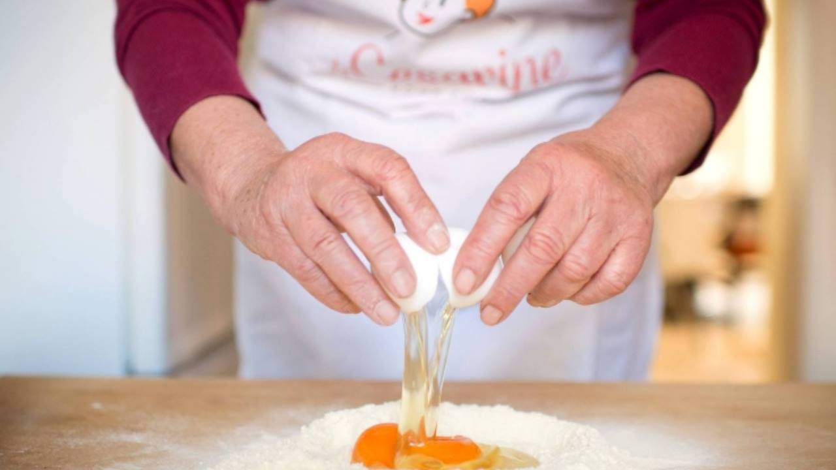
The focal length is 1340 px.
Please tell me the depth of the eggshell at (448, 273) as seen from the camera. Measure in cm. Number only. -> 76
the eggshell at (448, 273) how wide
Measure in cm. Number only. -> 5
